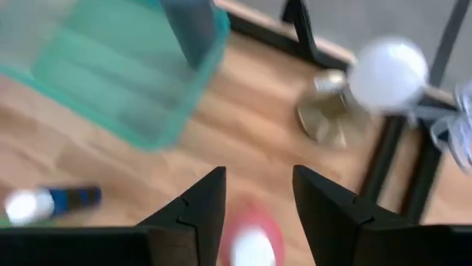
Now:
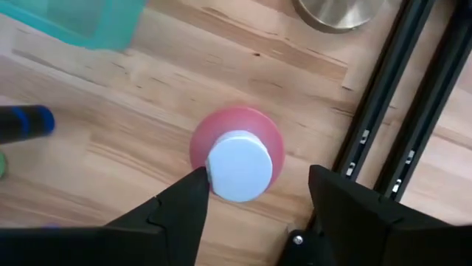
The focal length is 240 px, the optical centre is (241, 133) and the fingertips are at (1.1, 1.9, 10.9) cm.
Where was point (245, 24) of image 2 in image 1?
[260, 137]
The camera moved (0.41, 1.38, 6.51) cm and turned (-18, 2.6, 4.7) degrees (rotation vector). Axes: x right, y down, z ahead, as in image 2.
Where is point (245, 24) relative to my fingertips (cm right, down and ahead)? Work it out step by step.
Same point in image 1: (260, 137)
Lens distortion: small
Corrected for the turn = (260, 137) rotated by (18, -2.6, -4.7) degrees = (247, 58)
Parallax in y = 58 − 24 = 34 px
Pixels from centre = 58 − 133 = -75 px
Depth = (focal length × move down − pixels from centre × move ahead) ÷ parallax = (240 × 1.38 − (-75) × 6.51) ÷ 34 = (331.2 − (-488.25)) ÷ 34 = 819.45 ÷ 34 = 24.1 cm
Right of the camera = (x − centre x) × depth ÷ focal length = (245 − 241) × 24.1 ÷ 240 = 0.4 cm
Down from the camera = (y − centre y) × depth ÷ focal length = (24 − 133) × 24.1 ÷ 240 = -10.9 cm
From the fingertips = (right, down, depth) − fingertips = (0.4, -10.9, 24.1) − (1.1, 1.9, 10.9) = (-0.7, -12.8, 13.2) cm
Between the fingers? no
